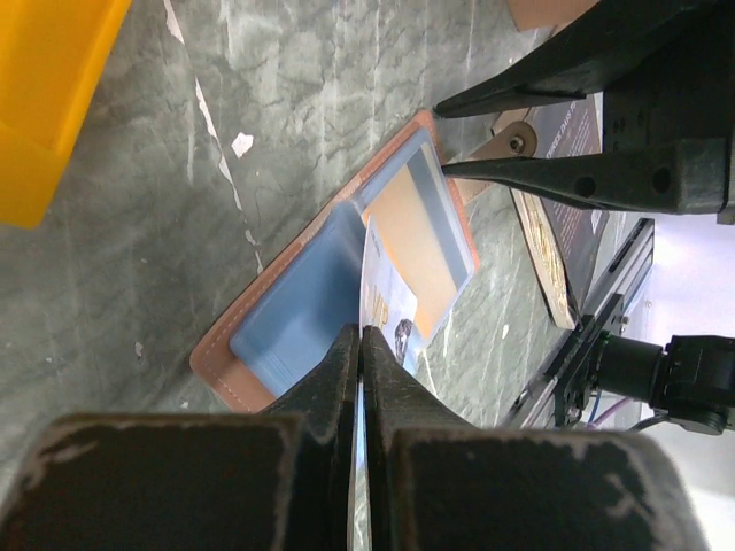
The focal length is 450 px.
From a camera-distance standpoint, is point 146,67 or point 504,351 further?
point 504,351

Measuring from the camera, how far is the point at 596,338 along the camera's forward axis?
1.584 feet

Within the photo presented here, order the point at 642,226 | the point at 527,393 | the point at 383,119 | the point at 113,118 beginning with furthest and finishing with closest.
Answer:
the point at 642,226
the point at 527,393
the point at 383,119
the point at 113,118

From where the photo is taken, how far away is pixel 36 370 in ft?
0.380

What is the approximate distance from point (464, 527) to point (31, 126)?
0.095 m

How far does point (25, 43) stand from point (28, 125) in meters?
0.014

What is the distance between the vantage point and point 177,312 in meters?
0.142

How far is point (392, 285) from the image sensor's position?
0.622 ft

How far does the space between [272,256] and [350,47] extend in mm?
90

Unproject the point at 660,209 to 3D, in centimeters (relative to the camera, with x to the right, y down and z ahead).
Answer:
(9.2, -2.2, 13.9)

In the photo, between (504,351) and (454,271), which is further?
(504,351)

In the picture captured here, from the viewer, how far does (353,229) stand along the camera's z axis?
0.185 m

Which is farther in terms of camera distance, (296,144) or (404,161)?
(404,161)

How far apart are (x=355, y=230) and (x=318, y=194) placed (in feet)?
0.068

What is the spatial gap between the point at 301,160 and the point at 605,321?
0.457 m

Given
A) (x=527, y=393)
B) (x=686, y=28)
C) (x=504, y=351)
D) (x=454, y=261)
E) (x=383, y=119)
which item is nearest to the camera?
(x=686, y=28)

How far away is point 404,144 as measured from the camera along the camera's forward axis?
202 millimetres

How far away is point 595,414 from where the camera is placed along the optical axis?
1.777 ft

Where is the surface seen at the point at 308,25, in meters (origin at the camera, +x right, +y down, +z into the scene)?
(-0.021, -0.092, 0.162)

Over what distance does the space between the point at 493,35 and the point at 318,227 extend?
0.559 feet

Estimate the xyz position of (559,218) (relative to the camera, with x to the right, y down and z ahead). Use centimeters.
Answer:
(14.3, -4.4, 33.0)

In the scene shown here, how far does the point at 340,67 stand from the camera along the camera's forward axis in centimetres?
17.6

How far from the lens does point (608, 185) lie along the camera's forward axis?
0.158 meters
